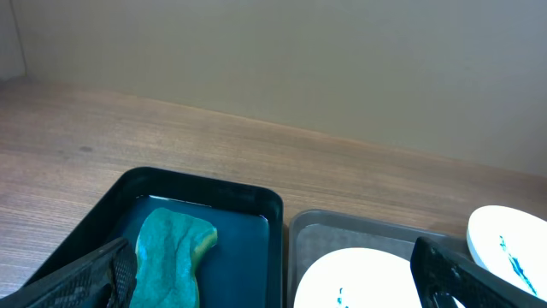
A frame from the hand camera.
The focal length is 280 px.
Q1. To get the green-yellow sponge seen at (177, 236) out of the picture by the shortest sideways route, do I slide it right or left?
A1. left

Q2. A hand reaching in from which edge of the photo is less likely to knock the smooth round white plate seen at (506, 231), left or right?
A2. left

